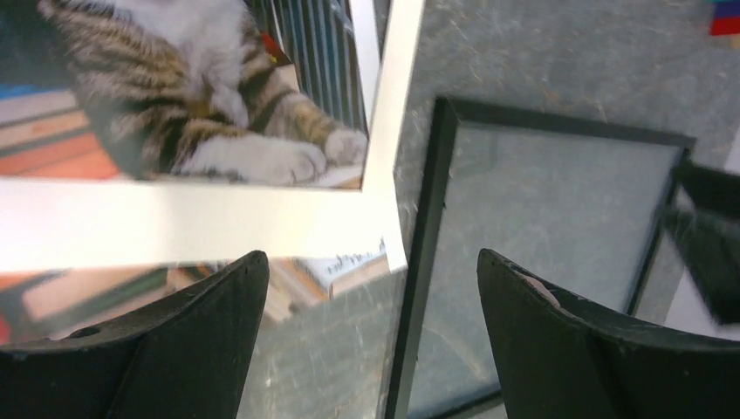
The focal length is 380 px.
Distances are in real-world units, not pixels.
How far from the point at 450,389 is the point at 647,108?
0.397 meters

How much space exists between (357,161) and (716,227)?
9.02 inches

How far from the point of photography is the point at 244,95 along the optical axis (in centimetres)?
21.8

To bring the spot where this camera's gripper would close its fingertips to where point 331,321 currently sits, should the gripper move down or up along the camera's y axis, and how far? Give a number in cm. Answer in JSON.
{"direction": "down", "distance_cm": 7.0}

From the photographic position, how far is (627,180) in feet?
1.521

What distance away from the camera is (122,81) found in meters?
0.188

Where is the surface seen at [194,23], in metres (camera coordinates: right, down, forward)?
(-0.095, -0.098, 0.195)

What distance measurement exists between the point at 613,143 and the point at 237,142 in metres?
0.406

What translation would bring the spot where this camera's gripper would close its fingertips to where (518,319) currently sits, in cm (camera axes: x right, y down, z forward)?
(4.2, 1.2, -4.5)

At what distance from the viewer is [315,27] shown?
0.226m

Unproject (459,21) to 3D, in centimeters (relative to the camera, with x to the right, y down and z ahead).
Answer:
(6.1, -14.0, 27.6)

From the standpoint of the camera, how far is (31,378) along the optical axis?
1.86 inches

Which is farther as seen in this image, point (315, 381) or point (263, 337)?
point (315, 381)

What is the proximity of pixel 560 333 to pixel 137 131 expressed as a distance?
214mm

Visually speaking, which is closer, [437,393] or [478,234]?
[478,234]

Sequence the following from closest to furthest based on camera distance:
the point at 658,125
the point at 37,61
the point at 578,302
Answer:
the point at 578,302
the point at 37,61
the point at 658,125

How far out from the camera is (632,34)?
38.2 cm

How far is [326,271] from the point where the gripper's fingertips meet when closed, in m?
0.141

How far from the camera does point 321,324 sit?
0.977 feet

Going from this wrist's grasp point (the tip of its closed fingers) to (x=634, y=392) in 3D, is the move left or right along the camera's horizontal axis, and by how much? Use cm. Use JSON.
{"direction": "right", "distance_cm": 4.3}

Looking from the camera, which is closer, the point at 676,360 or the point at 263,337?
the point at 676,360

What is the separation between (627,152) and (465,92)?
27.1cm

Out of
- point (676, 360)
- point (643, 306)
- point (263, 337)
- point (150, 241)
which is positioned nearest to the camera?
point (676, 360)

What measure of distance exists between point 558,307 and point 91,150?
22.0 centimetres

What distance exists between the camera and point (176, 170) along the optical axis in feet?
0.697

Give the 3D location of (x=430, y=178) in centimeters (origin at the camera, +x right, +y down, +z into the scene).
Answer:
(4.3, -2.6, 30.0)

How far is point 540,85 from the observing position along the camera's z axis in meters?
0.338
